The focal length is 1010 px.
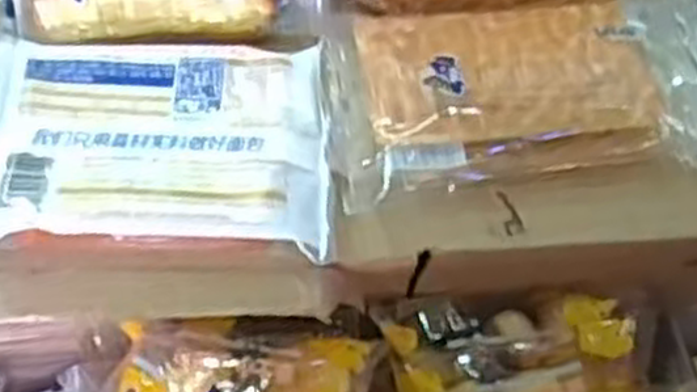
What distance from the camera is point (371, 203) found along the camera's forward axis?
428mm

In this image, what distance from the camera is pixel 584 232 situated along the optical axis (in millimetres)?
428

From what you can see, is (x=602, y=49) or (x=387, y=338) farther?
(x=387, y=338)

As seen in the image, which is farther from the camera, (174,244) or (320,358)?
(320,358)

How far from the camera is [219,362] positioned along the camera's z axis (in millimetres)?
457

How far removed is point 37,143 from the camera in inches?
16.34

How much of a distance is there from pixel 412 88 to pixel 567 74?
6.8 centimetres

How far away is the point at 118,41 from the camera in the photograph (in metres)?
0.46

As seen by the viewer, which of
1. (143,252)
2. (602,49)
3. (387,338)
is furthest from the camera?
(387,338)

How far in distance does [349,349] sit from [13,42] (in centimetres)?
20.5

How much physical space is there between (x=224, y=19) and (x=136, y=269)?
125 mm

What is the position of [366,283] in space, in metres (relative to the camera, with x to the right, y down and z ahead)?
(0.008, 0.037, 0.426)

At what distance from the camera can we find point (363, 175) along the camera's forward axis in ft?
1.40

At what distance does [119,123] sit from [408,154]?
0.12m

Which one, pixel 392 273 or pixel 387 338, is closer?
pixel 392 273

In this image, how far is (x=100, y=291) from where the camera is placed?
0.41 metres

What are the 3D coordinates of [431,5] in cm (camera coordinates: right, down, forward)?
(4.0, -9.2, 48.2)

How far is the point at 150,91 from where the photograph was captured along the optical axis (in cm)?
43.4

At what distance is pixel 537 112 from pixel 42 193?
20.5cm

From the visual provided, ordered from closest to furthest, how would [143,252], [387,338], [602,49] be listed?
1. [143,252]
2. [602,49]
3. [387,338]

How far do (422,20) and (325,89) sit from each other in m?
0.06

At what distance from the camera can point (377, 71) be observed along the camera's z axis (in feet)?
1.44

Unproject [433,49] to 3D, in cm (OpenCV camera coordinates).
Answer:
(3.8, -6.6, 44.9)
